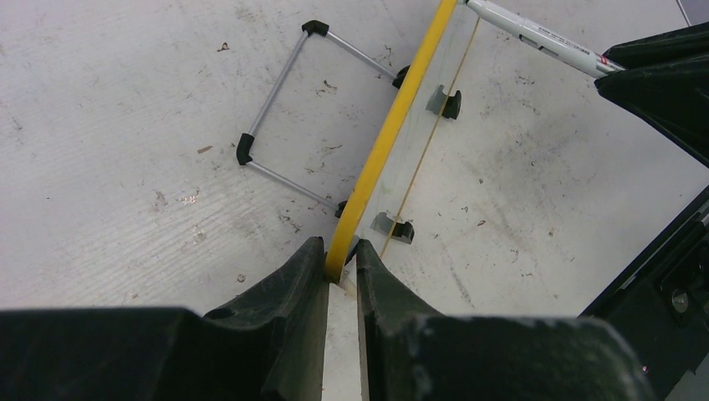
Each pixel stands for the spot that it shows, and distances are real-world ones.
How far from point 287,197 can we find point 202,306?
0.11m

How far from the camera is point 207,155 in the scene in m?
0.30

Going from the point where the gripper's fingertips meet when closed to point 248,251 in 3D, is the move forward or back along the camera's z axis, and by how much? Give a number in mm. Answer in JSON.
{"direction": "forward", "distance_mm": 150}

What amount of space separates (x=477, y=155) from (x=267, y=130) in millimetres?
222

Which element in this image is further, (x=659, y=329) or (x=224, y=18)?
(x=659, y=329)

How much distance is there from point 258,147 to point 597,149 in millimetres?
415

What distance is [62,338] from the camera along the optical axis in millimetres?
32

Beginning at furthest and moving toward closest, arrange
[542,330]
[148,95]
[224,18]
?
[224,18], [148,95], [542,330]

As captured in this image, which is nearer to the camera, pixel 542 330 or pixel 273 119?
pixel 542 330

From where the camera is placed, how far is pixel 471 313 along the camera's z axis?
1.195 feet

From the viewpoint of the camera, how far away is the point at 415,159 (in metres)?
0.36

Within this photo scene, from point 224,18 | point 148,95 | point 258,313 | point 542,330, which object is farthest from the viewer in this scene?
point 224,18

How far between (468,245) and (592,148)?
0.23 metres

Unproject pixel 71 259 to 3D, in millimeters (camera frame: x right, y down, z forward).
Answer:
(-203, 39, 258)

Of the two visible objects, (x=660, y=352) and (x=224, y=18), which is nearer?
(x=224, y=18)

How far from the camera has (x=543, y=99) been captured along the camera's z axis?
1.411 ft

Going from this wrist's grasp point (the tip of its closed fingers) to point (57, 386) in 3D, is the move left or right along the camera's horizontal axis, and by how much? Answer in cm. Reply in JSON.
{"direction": "left", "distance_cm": 2.0}

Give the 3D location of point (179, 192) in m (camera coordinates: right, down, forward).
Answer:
(-0.138, -0.010, 0.286)

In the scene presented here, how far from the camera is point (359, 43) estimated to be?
355 mm

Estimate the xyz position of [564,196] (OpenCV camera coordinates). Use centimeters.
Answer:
(25.1, -1.0, 42.4)

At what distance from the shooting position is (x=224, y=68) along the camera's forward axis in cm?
30.9

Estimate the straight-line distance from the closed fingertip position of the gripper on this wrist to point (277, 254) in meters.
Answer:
0.17

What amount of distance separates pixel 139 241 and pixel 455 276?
0.28 meters

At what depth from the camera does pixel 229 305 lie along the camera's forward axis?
81 mm

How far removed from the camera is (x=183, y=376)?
0.04 metres

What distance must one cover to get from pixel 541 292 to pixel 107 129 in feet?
1.45

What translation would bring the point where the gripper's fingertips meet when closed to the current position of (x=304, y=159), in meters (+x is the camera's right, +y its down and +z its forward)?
(-0.037, -0.057, 0.174)
